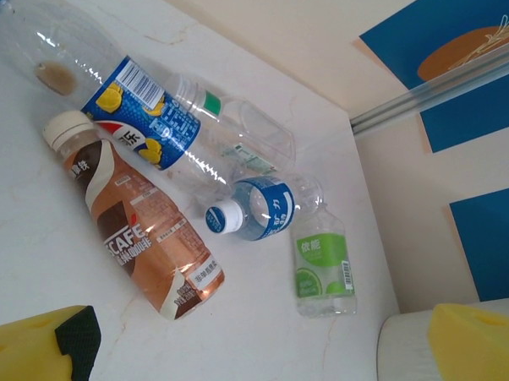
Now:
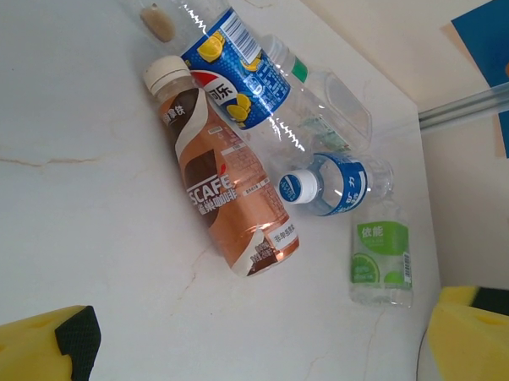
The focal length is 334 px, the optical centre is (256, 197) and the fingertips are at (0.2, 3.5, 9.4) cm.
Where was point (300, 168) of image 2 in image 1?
[224, 198]
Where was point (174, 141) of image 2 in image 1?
[83, 195]
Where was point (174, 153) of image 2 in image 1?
[86, 206]
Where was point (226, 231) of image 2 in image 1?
[146, 278]
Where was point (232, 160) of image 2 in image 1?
[142, 209]
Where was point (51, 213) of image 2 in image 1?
out of view
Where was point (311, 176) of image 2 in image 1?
[235, 205]
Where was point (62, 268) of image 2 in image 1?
out of view
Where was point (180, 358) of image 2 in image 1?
out of view
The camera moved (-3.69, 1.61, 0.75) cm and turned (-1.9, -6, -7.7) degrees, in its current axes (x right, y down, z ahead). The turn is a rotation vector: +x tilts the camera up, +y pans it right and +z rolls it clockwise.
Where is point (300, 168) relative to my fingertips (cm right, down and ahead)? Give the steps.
Match in image 1: (224, 198)
Lens distortion: small
Corrected for the turn = (224, 198) rotated by (1.9, 6, 7.7) degrees = (260, 185)
Shift in x = 260 − 300 = -40 px
Pixels from centre = 260 − 256 = 4 px
Depth = (focal length × move right − pixels from centre × move ahead) ÷ shift = (334 × (-3.69) − 4 × 0.75) ÷ (-40) = (-1232.46 − 3) ÷ (-40) = -1235.46 ÷ (-40) = 30.9 cm
Right of the camera = (x − centre x) × depth ÷ focal length = (300 − 256) × 30.9 ÷ 334 = 4.1 cm
Down from the camera = (y − centre y) × depth ÷ focal length = (168 − 197) × 30.9 ÷ 334 = -2.7 cm
From the fingertips = (right, down, depth) − fingertips = (4.1, -2.7, 30.9) − (0.2, 3.5, 9.4) = (3.9, -6.2, 21.5) cm
Is that point where the fingertips would close? no
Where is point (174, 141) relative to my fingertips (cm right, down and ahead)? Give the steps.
Match in image 1: (83, 195)
Lens distortion: small
Corrected for the turn = (83, 195) rotated by (1.9, 6, 7.7) degrees = (127, 164)
Shift in x = 127 − 174 = -47 px
Pixels from centre = 127 − 256 = -129 px
Depth = (focal length × move right − pixels from centre × move ahead) ÷ shift = (334 × (-3.69) − (-129) × 0.75) ÷ (-47) = (-1232.46 − (-96.75)) ÷ (-47) = -1135.71 ÷ (-47) = 24.2 cm
Right of the camera = (x − centre x) × depth ÷ focal length = (174 − 256) × 24.2 ÷ 334 = -5.9 cm
Down from the camera = (y − centre y) × depth ÷ focal length = (141 − 197) × 24.2 ÷ 334 = -4.1 cm
From the fingertips = (right, down, depth) − fingertips = (-5.9, -4.1, 24.2) − (0.2, 3.5, 9.4) = (-6.1, -7.6, 14.8) cm
Is that point where the fingertips would close? no
